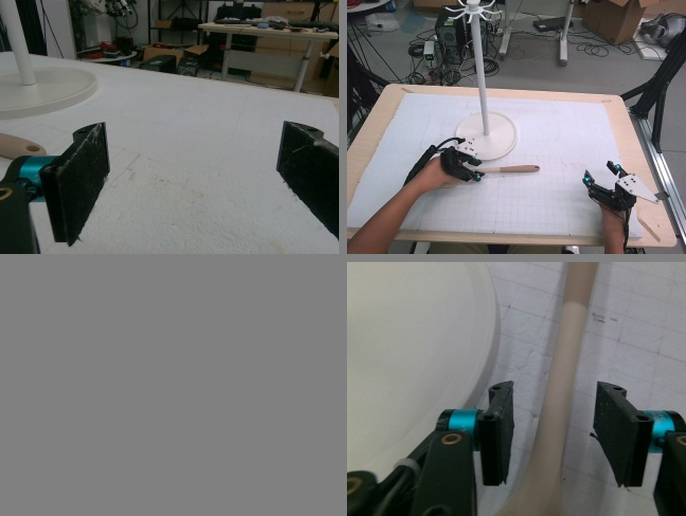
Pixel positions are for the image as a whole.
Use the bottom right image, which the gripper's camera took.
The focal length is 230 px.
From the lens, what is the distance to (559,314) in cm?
14.4

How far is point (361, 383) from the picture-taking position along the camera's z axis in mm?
126

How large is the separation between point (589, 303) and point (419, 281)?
0.107 metres

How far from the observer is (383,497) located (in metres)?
0.055

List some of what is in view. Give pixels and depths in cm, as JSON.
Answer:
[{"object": "handle", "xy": [569, 330], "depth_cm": 13.3}]

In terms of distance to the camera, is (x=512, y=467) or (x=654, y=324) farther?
(x=654, y=324)

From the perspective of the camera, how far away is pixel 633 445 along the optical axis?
0.067m

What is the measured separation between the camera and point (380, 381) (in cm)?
12.5

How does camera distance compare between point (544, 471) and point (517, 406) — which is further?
point (517, 406)

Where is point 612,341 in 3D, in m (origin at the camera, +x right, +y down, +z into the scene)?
(0.058, -0.028, 0.135)

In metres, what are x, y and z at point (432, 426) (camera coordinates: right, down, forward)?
(-0.041, 0.018, 0.115)

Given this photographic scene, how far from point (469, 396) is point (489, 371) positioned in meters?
0.020

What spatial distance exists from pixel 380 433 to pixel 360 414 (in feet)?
0.051

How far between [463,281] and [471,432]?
0.350ft

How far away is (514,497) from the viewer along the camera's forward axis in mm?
102

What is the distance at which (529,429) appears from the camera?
122mm

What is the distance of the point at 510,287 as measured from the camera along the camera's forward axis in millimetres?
153

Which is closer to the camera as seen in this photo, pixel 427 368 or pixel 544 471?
pixel 544 471
